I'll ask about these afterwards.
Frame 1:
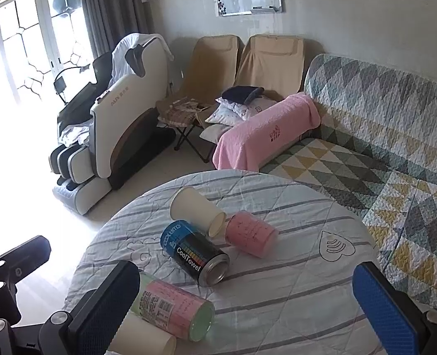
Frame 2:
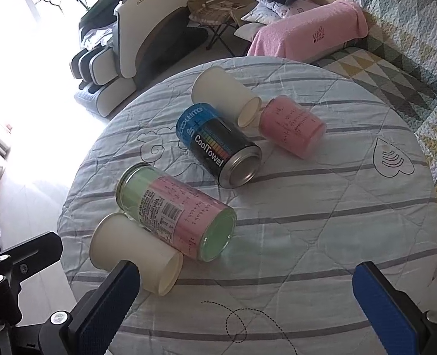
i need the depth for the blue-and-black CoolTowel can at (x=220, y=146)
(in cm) 28.7
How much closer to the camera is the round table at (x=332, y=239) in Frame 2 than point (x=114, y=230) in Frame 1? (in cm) 26.3
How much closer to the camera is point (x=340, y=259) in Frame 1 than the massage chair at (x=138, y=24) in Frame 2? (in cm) 101.9
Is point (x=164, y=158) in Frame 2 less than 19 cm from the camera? No.
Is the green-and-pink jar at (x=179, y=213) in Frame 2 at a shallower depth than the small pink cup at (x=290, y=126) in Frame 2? Yes.
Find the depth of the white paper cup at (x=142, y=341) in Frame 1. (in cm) 26.8
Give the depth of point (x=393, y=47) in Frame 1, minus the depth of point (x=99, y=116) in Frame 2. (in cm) -74.2
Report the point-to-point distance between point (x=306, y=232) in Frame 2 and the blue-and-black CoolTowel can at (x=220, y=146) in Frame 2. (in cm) 13.7
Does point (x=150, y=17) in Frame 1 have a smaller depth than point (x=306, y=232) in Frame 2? No.
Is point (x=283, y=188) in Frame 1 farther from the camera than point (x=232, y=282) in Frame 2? Yes.
